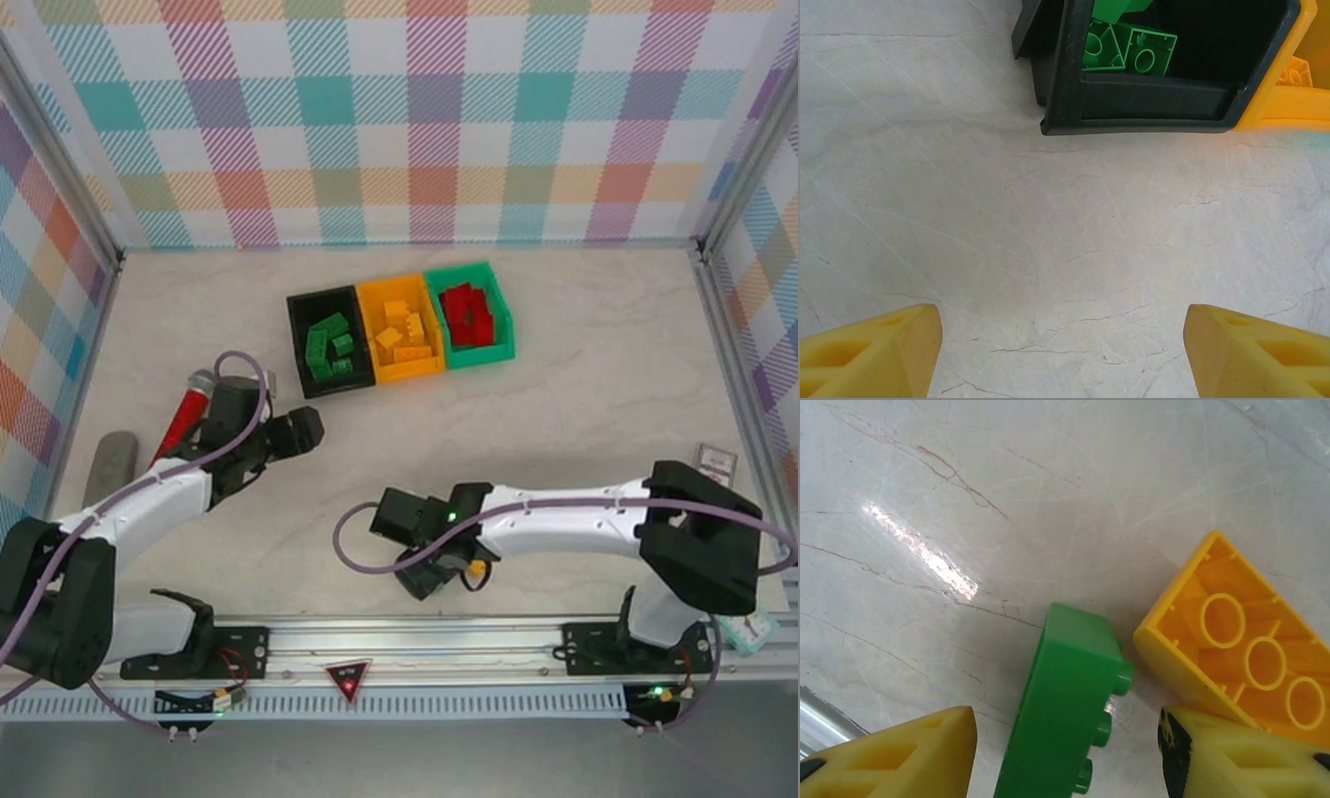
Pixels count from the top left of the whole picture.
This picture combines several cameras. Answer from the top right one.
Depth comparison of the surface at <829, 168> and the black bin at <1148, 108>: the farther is the black bin at <1148, 108>.
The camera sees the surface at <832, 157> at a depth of 13 centimetres.
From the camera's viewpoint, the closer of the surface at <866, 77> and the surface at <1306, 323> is the surface at <866, 77>.
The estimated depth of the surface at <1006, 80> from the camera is 17 centimetres.
